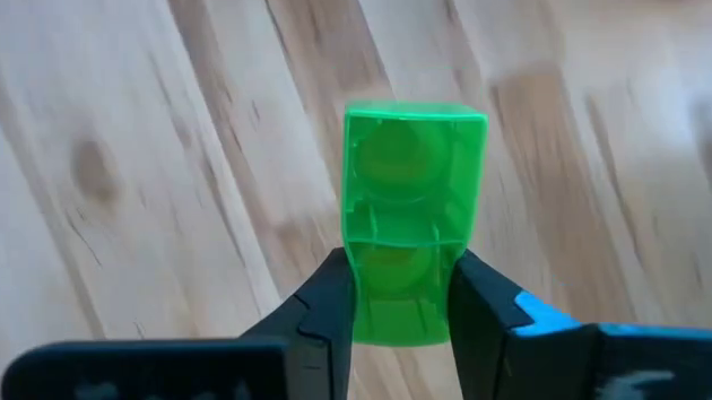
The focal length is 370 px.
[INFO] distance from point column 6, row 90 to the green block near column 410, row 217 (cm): 21.4
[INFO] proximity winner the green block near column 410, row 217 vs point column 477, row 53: green block near column 410, row 217
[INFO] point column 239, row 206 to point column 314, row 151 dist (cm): 4.6
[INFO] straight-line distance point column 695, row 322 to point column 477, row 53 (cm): 17.8
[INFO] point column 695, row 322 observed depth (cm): 18.4
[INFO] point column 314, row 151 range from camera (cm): 18.1
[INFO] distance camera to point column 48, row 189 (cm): 18.1
